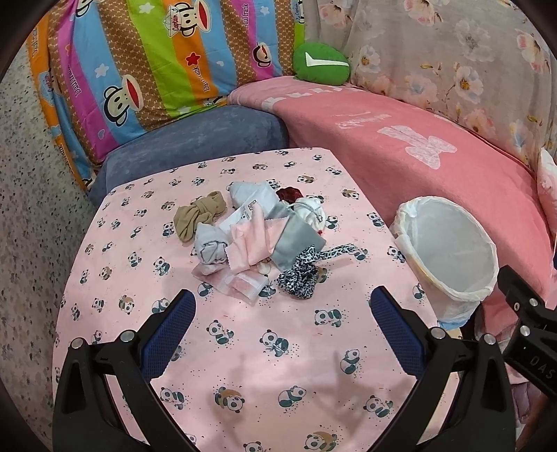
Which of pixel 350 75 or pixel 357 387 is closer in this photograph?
pixel 357 387

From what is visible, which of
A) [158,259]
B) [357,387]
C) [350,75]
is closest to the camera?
[357,387]

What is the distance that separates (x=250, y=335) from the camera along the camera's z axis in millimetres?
236

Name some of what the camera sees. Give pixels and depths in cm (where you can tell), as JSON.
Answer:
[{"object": "white-lined bin", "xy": [448, 250], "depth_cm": 40.7}, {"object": "tan knot", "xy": [197, 216], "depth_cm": 33.3}, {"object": "green cushion", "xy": [319, 62], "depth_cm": 95.3}, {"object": "striped cartoon blanket", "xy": [138, 62]}, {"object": "leopard-print strip", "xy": [306, 268], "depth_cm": 27.0}, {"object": "pink panda-print table", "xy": [194, 362], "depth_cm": 20.7}]

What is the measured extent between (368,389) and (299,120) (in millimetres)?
745

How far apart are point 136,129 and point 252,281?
905mm

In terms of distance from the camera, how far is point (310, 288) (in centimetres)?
26.6

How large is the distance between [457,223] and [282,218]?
40.3 centimetres

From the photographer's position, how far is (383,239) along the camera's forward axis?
1.073 ft

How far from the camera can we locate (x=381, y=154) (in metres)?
0.479

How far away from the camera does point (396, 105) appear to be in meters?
0.780

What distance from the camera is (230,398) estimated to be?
0.589 ft

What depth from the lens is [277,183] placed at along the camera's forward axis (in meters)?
0.436

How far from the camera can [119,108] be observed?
0.585 metres

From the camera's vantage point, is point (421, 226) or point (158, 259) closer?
point (158, 259)

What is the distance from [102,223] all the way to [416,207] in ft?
2.341

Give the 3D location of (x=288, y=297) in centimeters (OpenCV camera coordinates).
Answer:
(0.6, 9.0, 27.0)

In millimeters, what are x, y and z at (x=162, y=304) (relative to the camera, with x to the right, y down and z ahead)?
(-175, 111, 261)
